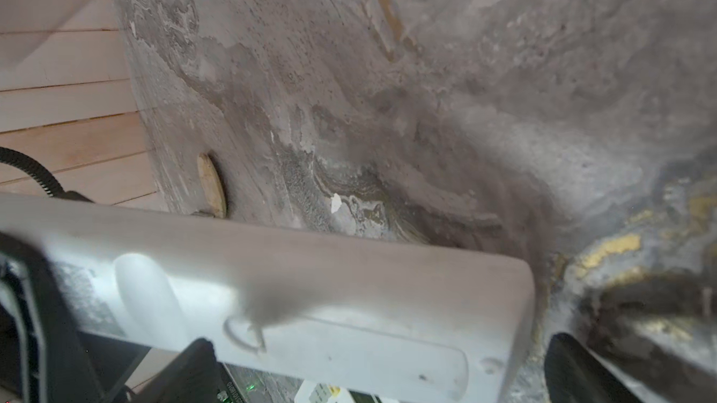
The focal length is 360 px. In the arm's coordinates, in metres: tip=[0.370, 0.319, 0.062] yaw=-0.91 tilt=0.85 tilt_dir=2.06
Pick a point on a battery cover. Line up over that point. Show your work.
Battery cover: pixel (360, 354)
Spot straight below the gripper: (373, 357)
Gap right in the image ≈ -0.002 m
Gap up in the image ≈ 0.002 m
Image right, in the arm's axes = (cos(yaw), sin(yaw)) = (cos(-0.91), sin(-0.91)) = (0.614, -0.790)
Image up, in the arm's axes = (-sin(yaw), cos(yaw)) = (0.790, 0.614)
Move = gap right · image right + gap up · image up = -0.002 · (0.614, -0.790) + 0.002 · (0.790, 0.614) = (0.000, 0.003) m
New position = tip + move = (0.370, 0.319) + (0.000, 0.003) = (0.370, 0.322) m
Distance to move = √(0.000² + 0.003²) = 0.003 m
Already lined up (within 0.02 m)? 0.003 < 0.02, so yes
